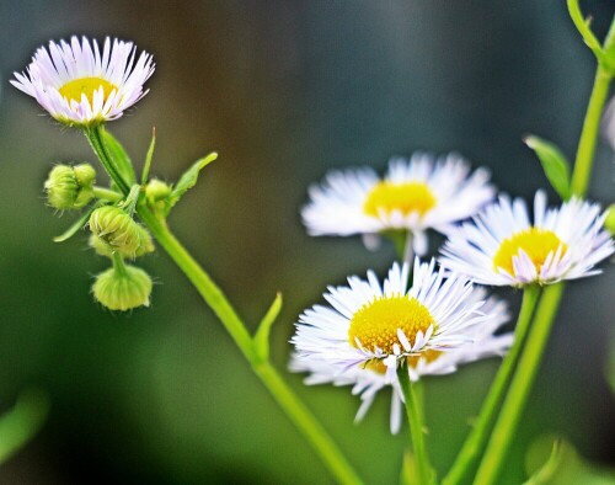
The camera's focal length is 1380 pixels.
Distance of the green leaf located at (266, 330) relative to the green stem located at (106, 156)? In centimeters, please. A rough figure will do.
My estimate is 2 cm.

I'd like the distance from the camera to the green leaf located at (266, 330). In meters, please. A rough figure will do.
Maybe 0.13 m.

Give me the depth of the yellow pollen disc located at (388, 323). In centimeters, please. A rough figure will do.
It's roughly 12 cm from the lens.

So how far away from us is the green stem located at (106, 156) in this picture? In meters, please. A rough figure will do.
I'd say 0.12 m.

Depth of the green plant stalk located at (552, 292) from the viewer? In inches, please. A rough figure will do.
I'd say 5 in.

